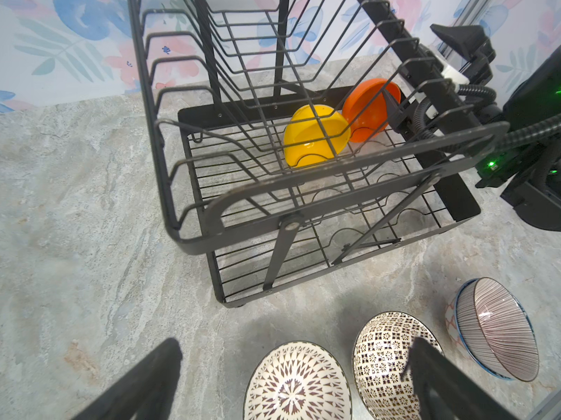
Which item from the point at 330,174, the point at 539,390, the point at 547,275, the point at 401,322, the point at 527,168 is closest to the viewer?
the point at 330,174

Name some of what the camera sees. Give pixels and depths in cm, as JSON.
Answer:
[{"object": "lattice bowl", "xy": [296, 382], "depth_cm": 28.6}]

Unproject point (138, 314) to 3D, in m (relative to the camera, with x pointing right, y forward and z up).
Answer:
(-0.181, 0.312, -0.126)

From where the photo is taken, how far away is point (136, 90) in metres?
0.468

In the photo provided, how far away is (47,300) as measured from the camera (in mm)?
310

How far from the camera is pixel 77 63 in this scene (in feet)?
1.333

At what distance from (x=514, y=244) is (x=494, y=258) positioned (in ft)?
0.202

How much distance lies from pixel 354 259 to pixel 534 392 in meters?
0.329

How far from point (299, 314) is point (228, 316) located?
97mm

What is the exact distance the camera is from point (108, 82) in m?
0.444

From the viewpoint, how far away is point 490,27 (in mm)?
581

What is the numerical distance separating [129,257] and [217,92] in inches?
10.00

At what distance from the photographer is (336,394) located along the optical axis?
0.866ft

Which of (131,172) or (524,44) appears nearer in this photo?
(131,172)

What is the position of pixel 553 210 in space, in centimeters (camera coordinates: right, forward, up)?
(27.6, 22.0, 0.0)

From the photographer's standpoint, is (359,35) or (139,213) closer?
(139,213)

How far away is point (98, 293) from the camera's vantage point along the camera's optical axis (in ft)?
1.044

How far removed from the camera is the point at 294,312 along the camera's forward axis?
33.2cm
